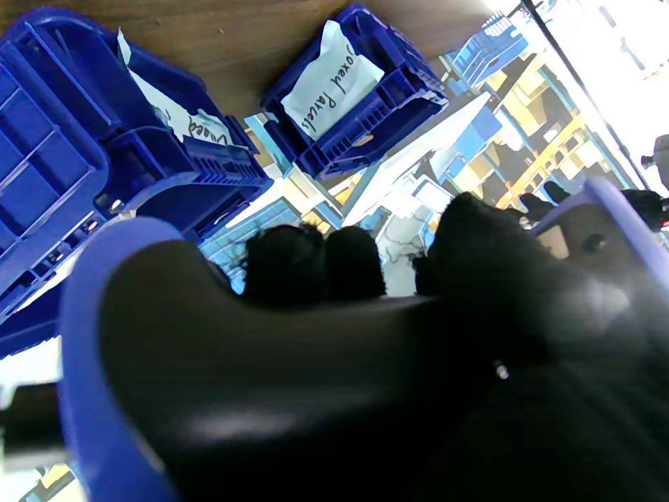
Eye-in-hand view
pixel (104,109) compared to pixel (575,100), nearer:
pixel (104,109)
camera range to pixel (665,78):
2525 mm
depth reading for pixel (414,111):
712 mm
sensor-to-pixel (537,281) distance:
81 mm
